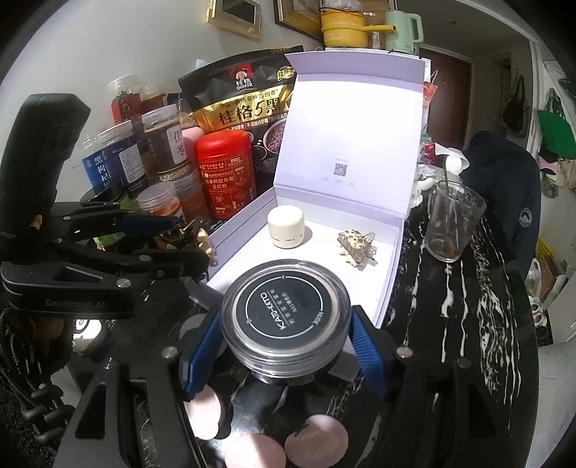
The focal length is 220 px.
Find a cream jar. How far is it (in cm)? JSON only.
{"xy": [285, 226], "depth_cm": 30.3}
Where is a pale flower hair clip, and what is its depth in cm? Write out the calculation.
Pixel: (357, 249)
Endpoints: (355, 230), (358, 266)
Size in the image = sqrt((358 - 355)^2 + (266 - 230)^2) = 36 px
Actual size: about 4.9 cm
Distance = focal length * actual size / size in the image = 220 * 4.9 / 36 = 29.9 cm
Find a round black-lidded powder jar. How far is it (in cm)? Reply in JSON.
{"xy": [286, 317], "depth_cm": 10.0}
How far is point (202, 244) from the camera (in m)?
0.165
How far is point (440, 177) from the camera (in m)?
0.483
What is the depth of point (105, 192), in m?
0.201
